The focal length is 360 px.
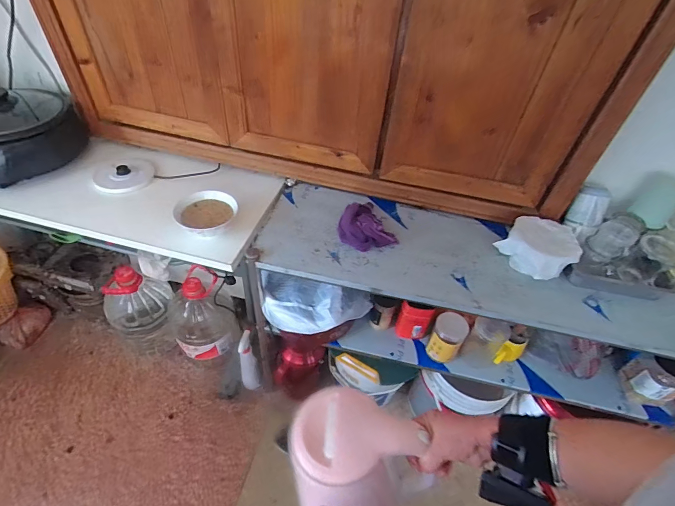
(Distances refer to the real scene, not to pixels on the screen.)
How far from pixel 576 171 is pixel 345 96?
566mm

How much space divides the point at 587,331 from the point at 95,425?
5.070ft

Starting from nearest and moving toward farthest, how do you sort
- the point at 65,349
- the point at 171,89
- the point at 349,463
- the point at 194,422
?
the point at 349,463 → the point at 171,89 → the point at 194,422 → the point at 65,349

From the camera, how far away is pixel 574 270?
0.86 m

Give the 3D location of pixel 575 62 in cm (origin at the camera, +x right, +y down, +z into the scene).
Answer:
(45.3, -36.2, 69.2)

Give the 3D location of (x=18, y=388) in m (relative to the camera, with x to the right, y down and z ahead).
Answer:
(-1.171, 0.498, 1.338)

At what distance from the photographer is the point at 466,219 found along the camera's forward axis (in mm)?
1004

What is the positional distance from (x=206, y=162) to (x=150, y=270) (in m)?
0.36

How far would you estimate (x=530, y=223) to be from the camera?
90.5 cm

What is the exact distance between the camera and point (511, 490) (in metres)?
0.41

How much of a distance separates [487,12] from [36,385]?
1815 mm

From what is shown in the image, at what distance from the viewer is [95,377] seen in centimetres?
139.3

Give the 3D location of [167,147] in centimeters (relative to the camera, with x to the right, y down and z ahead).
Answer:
(-51.8, -32.0, 110.9)

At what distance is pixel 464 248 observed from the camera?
0.93 m

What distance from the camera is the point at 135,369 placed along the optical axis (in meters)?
1.43

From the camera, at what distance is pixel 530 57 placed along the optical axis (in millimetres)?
709

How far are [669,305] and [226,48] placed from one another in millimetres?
1180

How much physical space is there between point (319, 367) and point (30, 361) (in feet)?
3.68

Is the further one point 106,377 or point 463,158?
point 106,377

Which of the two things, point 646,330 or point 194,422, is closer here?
point 646,330

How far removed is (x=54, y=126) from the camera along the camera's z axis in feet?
3.24

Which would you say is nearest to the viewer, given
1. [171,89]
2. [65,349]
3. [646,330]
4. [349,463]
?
[349,463]

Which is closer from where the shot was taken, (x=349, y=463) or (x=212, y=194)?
(x=349, y=463)
